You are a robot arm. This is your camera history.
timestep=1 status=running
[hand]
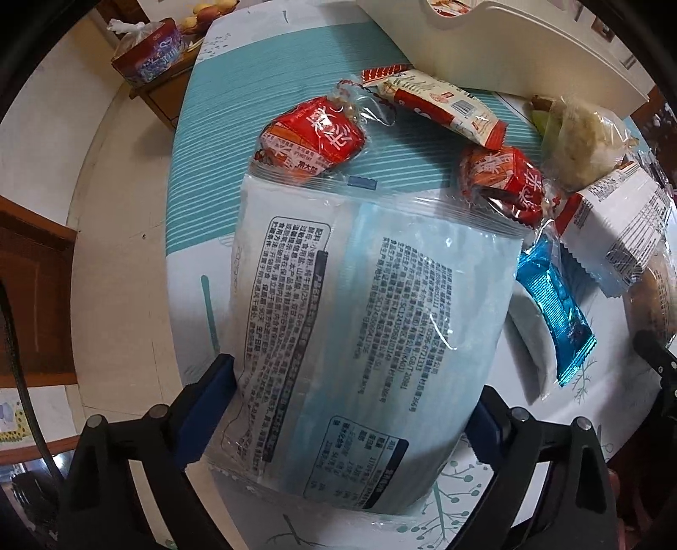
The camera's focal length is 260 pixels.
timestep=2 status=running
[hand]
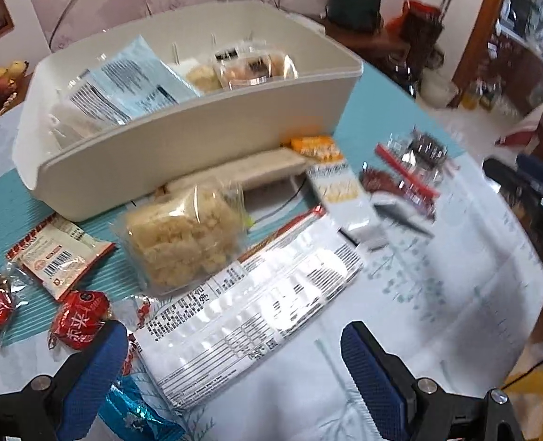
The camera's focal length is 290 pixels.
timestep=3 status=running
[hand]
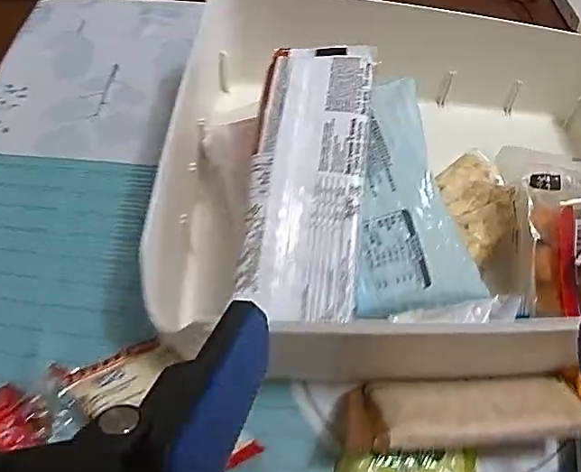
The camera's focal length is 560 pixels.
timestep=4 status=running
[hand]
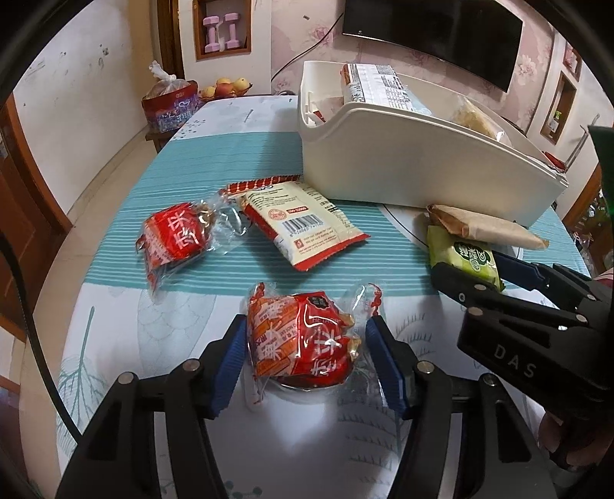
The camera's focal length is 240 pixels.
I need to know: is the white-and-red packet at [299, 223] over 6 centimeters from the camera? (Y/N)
Y.
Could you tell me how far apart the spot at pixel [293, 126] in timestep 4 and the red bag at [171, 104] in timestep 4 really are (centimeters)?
Looks like 68.9 centimeters.
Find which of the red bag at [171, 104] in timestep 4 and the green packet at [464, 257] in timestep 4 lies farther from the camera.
That would be the red bag.
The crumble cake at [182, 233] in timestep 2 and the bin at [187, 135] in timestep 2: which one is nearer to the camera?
Closer: the crumble cake
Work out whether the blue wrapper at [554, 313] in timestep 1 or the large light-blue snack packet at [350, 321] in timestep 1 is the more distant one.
The blue wrapper, I'd say.
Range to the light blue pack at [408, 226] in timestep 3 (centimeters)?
Its depth is about 29.0 centimeters.
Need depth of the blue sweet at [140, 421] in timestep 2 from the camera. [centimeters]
Around 14.1 centimeters.
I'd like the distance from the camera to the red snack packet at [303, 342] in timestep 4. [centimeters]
8.9 centimeters, roughly.
